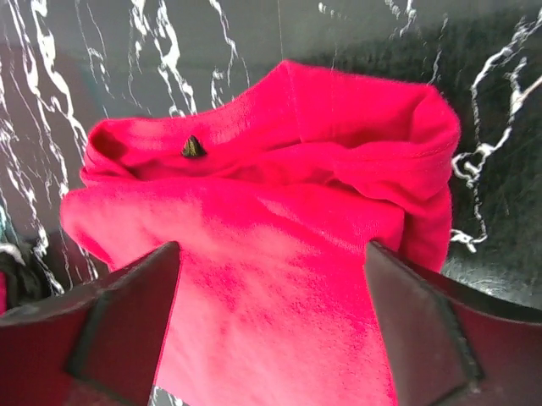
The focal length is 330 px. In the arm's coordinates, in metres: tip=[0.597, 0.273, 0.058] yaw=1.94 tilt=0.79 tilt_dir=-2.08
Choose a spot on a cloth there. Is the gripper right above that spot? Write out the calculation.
Cloth there: pixel (279, 255)
Where the gripper would land: (282, 242)
Error right in the image ≈ -0.003 m
Error up in the image ≈ -0.007 m
Image right, in the arm's axes = (cos(yaw), sin(yaw)) = (cos(1.94), sin(1.94)) = (-0.361, 0.933)
Image up, in the arm's axes = (-sin(yaw), cos(yaw)) = (-0.933, -0.361)
Move = error right × image right + error up × image up = -0.003 × (-0.361, 0.933) + (-0.007) × (-0.933, -0.361) = (0.008, 0.000) m
New position = tip + move = (0.597, 0.273) + (0.008, 0.000) = (0.605, 0.273) m
Distance to move = √(0.008² + 0.000²) = 0.008 m
Lined up (within 0.02 m)? 0.008 < 0.02, so yes
